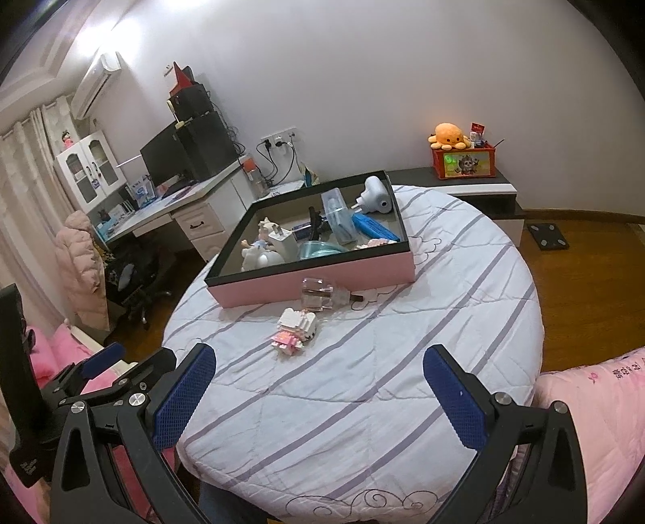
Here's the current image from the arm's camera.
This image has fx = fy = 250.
sensor-to-spot at x=359, y=216 distance	39 cm
sensor-to-orange plush seen at x=450, y=135 distance	90 cm
sensor-to-striped cloth seen at x=363, y=383 distance	21 cm
sensor-to-spot at x=223, y=358 distance	28 cm
sensor-to-white plug adapter seen at x=281, y=239 distance	35 cm
sensor-to-spot at x=286, y=452 distance	18 cm
the spot at x=385, y=419 range from camera	18 cm
depth of the spot at x=467, y=354	19 cm
